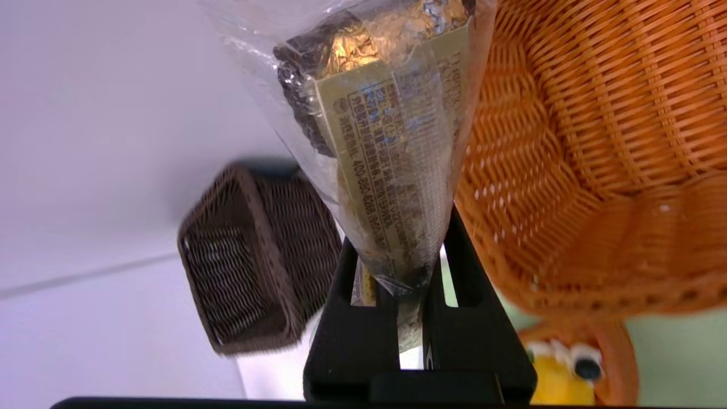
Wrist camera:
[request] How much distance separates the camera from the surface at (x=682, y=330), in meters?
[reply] About 0.207 m.
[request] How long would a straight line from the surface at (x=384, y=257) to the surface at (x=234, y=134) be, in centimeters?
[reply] I'd say 28.3 cm.
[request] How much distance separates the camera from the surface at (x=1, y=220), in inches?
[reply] It's roughly 13.7 in from the lens.
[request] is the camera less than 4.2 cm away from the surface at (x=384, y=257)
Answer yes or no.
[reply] No.
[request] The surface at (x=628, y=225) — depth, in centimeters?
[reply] The surface at (x=628, y=225) sits about 18.7 cm away.
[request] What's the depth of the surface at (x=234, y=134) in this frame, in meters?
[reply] About 0.329 m from the camera.
